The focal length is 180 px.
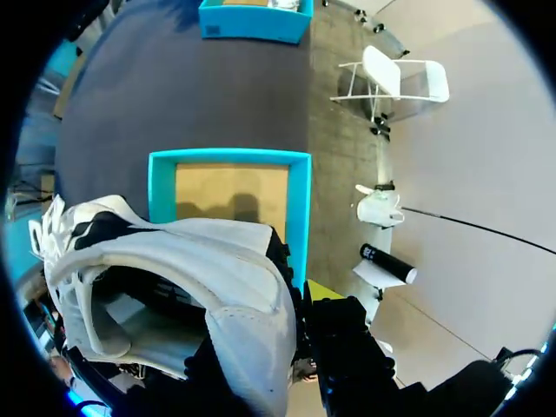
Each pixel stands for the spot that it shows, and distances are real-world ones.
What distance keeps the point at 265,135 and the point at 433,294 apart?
5.042 ft

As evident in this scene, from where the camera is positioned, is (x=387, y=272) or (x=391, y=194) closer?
(x=387, y=272)

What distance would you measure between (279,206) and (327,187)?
37.30 inches

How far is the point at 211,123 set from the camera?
1.261 feet

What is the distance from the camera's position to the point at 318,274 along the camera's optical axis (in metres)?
1.45

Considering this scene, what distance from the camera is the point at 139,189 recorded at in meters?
0.36

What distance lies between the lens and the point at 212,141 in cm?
39.4

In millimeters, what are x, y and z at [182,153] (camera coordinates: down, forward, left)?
(-103, 262, 184)

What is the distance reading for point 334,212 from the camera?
4.584ft

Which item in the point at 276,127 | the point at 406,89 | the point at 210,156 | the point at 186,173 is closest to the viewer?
the point at 210,156

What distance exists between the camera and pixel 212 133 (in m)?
0.39

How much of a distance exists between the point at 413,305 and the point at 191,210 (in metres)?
1.73

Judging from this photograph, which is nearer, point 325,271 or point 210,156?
point 210,156

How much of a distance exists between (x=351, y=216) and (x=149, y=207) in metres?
1.41

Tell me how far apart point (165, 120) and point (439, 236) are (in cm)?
156.0

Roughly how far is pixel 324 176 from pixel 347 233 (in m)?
0.51

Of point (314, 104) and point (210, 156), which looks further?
point (314, 104)

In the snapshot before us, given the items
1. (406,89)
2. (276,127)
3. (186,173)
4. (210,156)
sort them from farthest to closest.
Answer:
(406,89)
(276,127)
(186,173)
(210,156)

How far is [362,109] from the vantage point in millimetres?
1304

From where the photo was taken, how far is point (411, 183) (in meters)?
1.19

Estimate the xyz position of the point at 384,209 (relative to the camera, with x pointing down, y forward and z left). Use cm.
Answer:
(-2.9, 128.8, -72.7)

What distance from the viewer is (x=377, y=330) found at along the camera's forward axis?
163.1 cm

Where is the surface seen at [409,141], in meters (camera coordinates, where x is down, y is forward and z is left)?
(-0.563, 1.123, -0.925)
